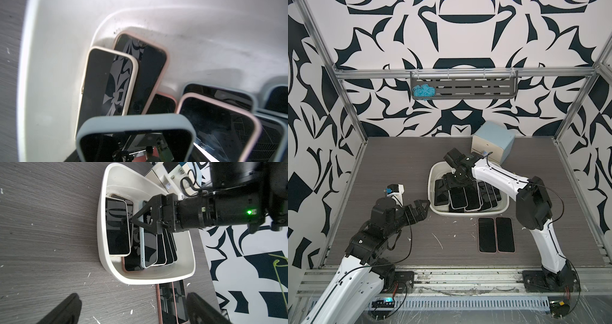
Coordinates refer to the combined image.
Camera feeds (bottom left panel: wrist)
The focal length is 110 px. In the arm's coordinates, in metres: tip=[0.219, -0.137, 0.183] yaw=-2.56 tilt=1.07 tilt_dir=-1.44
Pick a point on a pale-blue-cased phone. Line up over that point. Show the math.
Pale-blue-cased phone: pixel (149, 246)
Where the gripper would land: (75, 296)
Gap right in the picture ≈ 0.157 m
Gap up in the picture ≈ 0.111 m
Picture right, in the arm's axes = (cos(yaw), sin(yaw)) = (cos(-2.56), sin(-2.56)) = (-0.836, -0.549)
Picture up, in the arm's axes = (-sin(yaw), cos(yaw)) = (0.549, -0.836)
Move = gap right · picture right + gap up · picture up = 0.157 · (-0.836, -0.549) + 0.111 · (0.549, -0.836) = (-0.070, -0.179) m
New position = tip + move = (0.219, -0.137) + (-0.070, -0.179) = (0.149, -0.316) m
Length of the move = √((-0.070)² + (-0.179)²) = 0.192 m
Lined up already (within 0.02 m)? 0.192 ≥ 0.02, so no
